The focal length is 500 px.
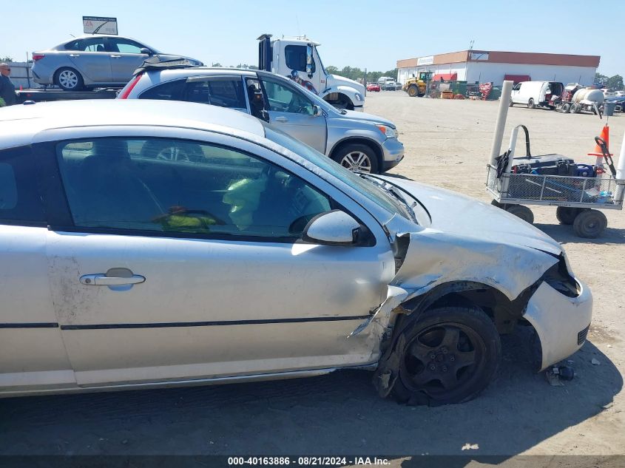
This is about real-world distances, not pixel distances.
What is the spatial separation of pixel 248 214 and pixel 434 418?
1.64m

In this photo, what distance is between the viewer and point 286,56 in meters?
15.8

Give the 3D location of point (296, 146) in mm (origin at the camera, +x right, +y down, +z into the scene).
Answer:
(-105, -565, 3234)

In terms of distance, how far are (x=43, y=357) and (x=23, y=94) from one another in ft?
27.0

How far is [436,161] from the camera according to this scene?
39.0ft

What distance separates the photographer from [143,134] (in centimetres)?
264

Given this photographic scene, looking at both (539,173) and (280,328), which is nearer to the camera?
(280,328)

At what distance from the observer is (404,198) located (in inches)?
139

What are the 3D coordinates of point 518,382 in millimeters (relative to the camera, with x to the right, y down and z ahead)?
(1373, 993, 3363)

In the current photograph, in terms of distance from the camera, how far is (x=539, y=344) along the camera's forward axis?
3.12m

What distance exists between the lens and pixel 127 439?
2766 millimetres

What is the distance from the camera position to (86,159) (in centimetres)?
259

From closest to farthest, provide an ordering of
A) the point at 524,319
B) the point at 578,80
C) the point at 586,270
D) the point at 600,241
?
the point at 524,319, the point at 586,270, the point at 600,241, the point at 578,80

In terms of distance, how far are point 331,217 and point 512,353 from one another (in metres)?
1.96

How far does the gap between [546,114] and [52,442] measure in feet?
109

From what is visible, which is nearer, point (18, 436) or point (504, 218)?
point (18, 436)

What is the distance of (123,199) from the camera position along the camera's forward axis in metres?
2.60

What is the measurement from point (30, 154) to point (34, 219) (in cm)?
34

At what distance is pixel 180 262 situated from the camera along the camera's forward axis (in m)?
2.49

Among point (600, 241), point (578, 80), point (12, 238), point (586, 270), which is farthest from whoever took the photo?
point (578, 80)

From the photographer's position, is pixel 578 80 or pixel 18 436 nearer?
pixel 18 436

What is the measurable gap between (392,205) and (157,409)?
1.88 metres

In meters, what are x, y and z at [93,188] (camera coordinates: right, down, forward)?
(-1.12, -0.23, 2.57)
